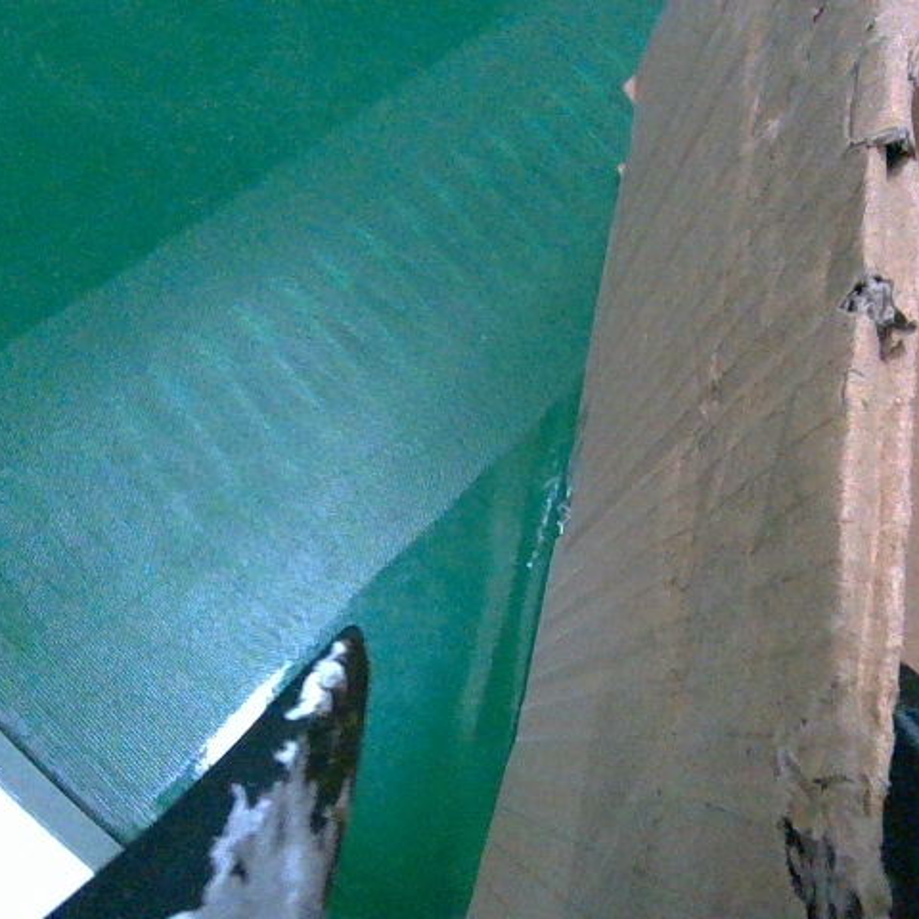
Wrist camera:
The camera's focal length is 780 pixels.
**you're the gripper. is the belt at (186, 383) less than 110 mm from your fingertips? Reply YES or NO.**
NO

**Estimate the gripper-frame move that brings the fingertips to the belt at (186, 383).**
left by 129 mm / down by 41 mm / forward by 181 mm

